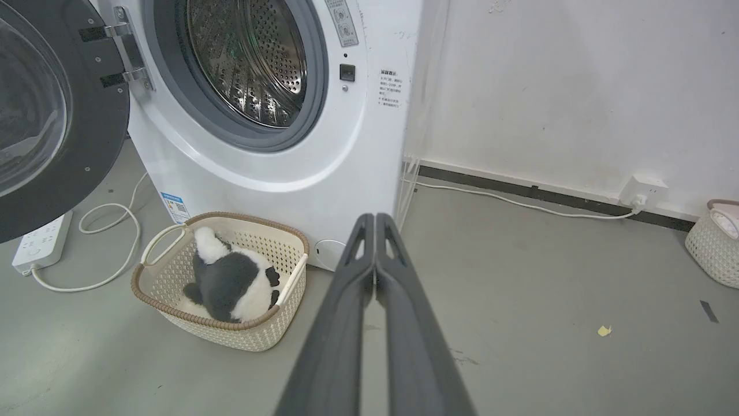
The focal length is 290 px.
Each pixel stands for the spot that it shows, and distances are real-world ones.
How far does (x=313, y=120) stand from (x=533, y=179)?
799 millimetres

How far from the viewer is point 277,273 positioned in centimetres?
58.8

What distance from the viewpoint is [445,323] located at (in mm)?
628

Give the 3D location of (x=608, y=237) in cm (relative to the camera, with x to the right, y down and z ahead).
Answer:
(73.8, 10.2, 84.7)

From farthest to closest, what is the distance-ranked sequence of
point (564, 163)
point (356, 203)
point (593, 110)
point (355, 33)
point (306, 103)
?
1. point (564, 163)
2. point (593, 110)
3. point (356, 203)
4. point (306, 103)
5. point (355, 33)

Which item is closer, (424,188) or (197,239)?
(197,239)

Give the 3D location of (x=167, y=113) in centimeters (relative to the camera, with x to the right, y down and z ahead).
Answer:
(-40.2, -18.3, 56.2)

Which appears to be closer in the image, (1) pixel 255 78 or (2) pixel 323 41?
(2) pixel 323 41

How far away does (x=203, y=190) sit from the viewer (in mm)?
645

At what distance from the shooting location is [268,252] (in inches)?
26.36

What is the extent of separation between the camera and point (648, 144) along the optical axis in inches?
30.46

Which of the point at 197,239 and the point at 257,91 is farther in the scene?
the point at 197,239

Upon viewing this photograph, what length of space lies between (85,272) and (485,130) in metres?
1.169

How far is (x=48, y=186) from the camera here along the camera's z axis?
45.0 centimetres

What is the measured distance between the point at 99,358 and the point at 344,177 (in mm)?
601

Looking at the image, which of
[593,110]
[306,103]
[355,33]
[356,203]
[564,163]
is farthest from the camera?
[564,163]

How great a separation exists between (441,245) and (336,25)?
617mm

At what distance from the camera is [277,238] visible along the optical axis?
634mm

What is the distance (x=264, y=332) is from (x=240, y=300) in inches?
3.30

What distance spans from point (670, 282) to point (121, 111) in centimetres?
133.5

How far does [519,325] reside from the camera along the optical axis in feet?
2.061

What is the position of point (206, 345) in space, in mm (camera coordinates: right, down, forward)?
(-324, 284, 563)

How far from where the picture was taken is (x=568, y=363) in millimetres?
565
